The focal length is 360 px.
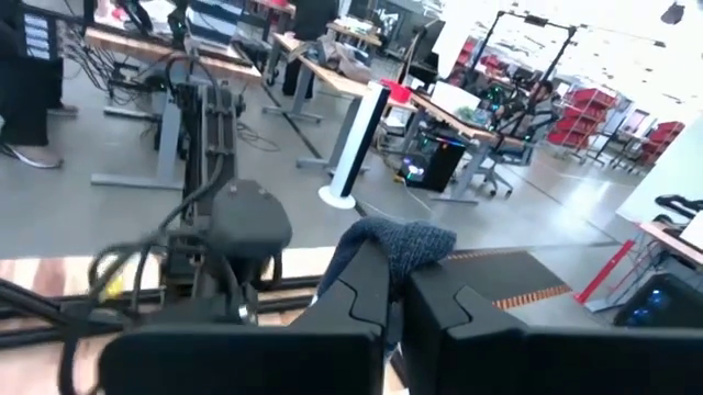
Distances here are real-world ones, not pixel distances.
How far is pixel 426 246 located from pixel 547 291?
9.657 ft

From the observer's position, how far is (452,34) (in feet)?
12.71

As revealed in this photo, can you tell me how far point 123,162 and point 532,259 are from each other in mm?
3153

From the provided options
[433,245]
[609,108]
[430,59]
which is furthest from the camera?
[609,108]

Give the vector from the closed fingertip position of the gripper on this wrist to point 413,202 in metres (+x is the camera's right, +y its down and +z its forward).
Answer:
(0.542, 0.020, 3.114)

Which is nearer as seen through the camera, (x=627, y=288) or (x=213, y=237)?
(x=213, y=237)

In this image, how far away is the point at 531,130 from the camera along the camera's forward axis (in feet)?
10.47

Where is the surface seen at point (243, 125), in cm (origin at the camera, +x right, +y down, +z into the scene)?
(-103.8, -69.2, 340.3)

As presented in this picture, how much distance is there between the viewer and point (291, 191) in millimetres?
2694

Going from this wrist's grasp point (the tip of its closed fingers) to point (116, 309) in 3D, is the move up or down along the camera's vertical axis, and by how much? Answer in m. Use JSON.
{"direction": "down", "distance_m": 0.169}

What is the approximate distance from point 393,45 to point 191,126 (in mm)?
4519

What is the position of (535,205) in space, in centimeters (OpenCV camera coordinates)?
(215.9, 9.0, 419.0)

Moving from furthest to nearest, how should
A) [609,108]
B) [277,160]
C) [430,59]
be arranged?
[609,108] → [430,59] → [277,160]

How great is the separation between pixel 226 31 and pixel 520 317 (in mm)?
2289

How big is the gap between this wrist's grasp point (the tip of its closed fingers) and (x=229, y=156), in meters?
0.35

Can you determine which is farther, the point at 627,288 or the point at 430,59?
the point at 430,59

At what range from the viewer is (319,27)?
11.665 feet

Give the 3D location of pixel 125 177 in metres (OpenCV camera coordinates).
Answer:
(-1.401, -0.130, 2.194)

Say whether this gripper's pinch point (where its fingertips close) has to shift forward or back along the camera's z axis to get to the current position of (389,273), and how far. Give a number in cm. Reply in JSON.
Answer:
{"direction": "back", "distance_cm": 2.5}

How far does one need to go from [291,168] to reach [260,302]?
2.37 m

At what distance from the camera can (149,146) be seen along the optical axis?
2.64 metres

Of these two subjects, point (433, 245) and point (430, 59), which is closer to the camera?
point (433, 245)

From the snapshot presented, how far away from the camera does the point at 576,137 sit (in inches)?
200.51

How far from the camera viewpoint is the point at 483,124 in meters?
3.15

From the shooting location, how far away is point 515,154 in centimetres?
333.8

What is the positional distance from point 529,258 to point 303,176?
199.5 centimetres

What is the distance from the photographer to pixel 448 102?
3.29 m
